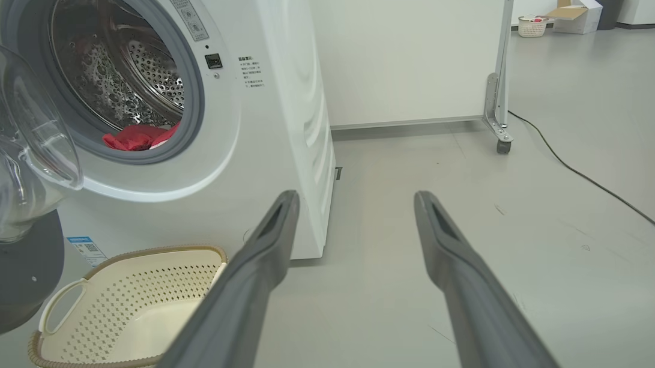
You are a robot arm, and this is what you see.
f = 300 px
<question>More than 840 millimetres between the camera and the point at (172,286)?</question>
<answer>no</answer>
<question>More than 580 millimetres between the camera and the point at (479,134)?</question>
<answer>yes</answer>
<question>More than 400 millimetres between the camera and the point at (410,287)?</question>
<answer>yes</answer>
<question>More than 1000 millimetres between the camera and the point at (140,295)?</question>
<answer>no</answer>
